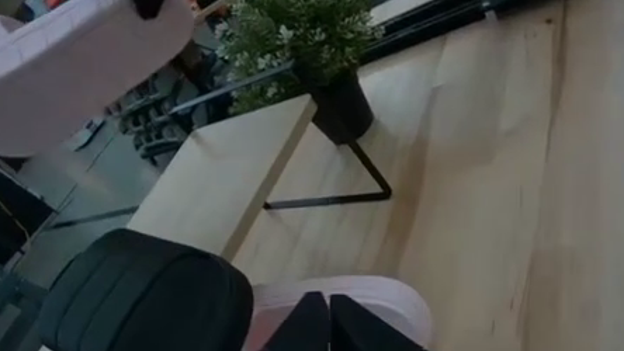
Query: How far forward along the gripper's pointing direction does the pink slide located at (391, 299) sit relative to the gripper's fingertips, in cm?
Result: ~18.5 centimetres.
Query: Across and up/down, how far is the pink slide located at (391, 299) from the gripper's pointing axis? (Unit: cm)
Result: Right 6.1 centimetres, then down 9.0 centimetres.
